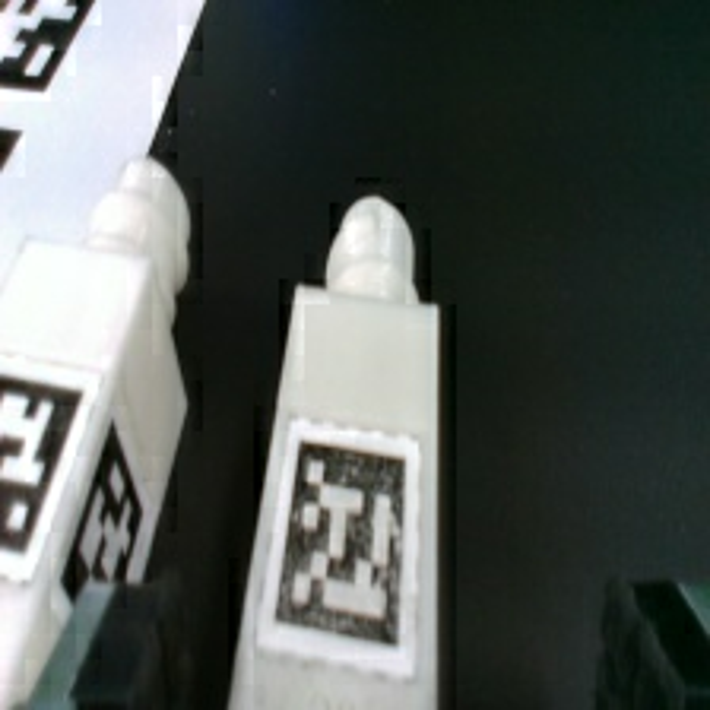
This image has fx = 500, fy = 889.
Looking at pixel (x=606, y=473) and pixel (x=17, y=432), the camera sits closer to pixel (x=17, y=432).
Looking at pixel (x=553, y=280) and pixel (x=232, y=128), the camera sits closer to pixel (x=553, y=280).
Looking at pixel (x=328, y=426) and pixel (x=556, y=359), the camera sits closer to pixel (x=328, y=426).
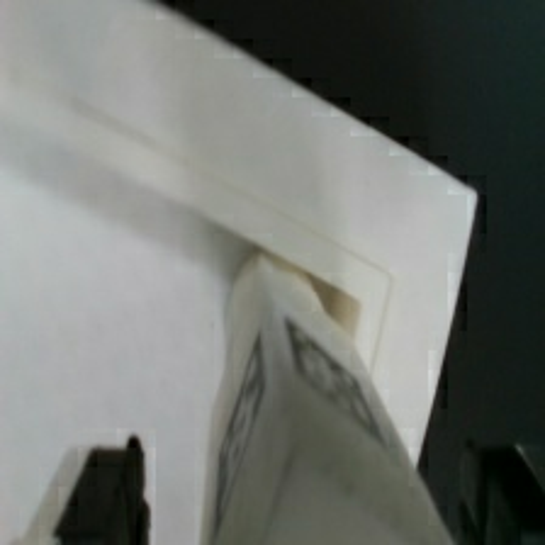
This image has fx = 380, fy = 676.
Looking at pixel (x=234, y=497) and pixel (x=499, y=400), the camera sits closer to pixel (x=234, y=497).
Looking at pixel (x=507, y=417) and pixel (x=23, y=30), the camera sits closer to pixel (x=23, y=30).
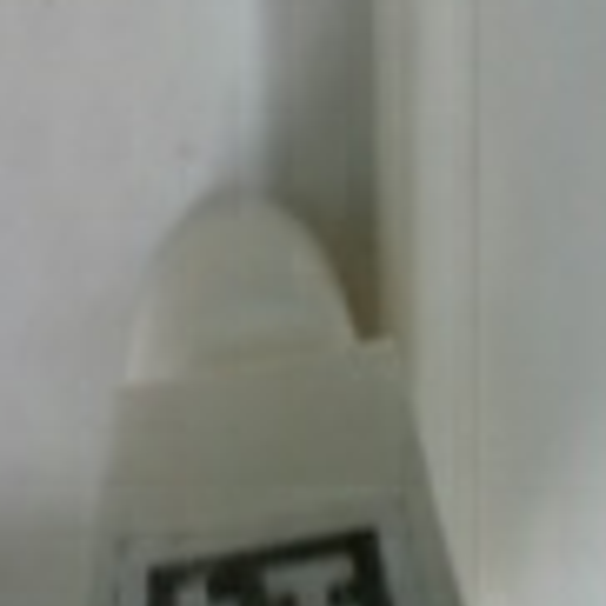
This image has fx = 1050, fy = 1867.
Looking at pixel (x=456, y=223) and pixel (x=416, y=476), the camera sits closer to pixel (x=416, y=476).
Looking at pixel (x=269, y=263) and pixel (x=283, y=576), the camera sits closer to pixel (x=283, y=576).
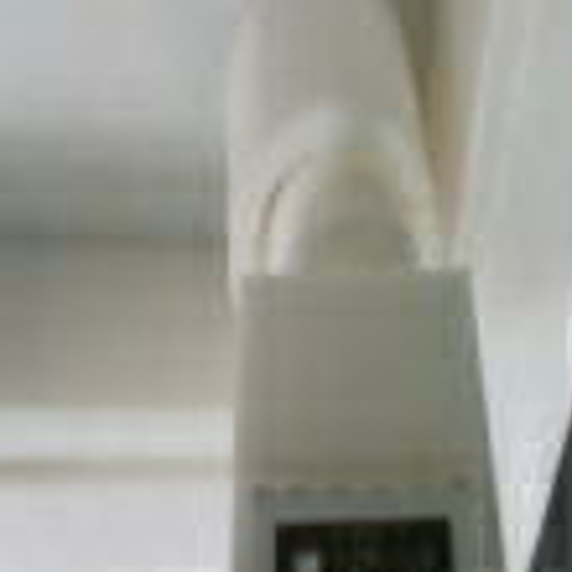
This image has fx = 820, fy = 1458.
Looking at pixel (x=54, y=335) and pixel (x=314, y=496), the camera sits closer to pixel (x=314, y=496).
